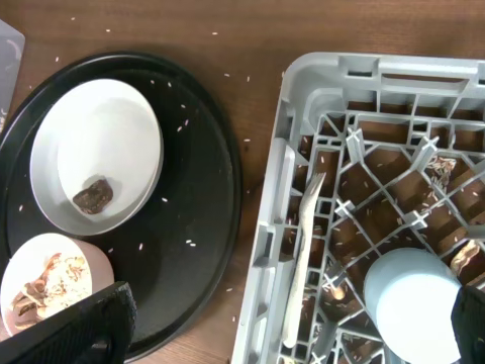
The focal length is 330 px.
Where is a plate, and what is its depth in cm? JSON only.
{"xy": [95, 152], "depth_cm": 40.6}
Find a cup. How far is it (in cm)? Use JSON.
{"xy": [414, 304], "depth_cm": 20.0}
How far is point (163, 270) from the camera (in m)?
0.360
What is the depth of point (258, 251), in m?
0.240
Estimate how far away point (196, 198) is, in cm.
36.3
